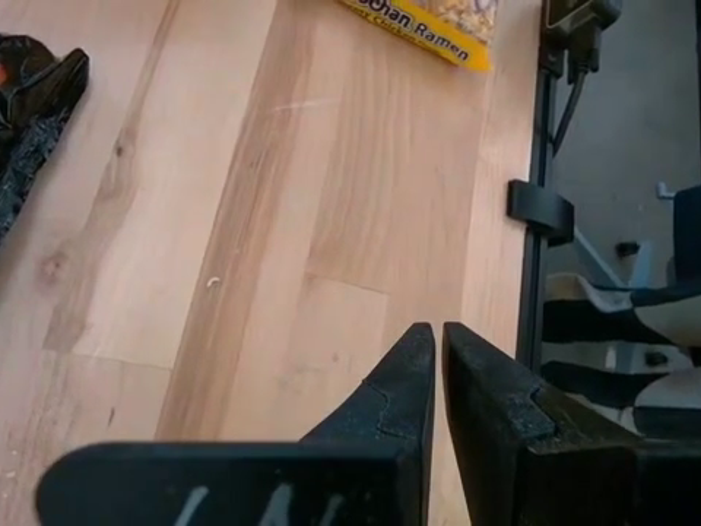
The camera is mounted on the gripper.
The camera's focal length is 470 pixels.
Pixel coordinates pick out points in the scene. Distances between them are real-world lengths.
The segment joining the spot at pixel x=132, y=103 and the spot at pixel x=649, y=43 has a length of 226.0 cm.
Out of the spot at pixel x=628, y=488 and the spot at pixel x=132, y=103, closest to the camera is the spot at pixel x=628, y=488.
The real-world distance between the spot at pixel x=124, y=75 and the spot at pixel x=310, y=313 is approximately 13.4 cm.
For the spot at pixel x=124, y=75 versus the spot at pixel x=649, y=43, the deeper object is the spot at pixel x=649, y=43.
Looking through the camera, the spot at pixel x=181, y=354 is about 20.4 cm away.
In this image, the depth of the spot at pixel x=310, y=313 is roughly 23.0 cm.
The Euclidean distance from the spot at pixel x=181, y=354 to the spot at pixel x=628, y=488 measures 19.4 cm.
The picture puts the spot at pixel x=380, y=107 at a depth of 27.1 cm.
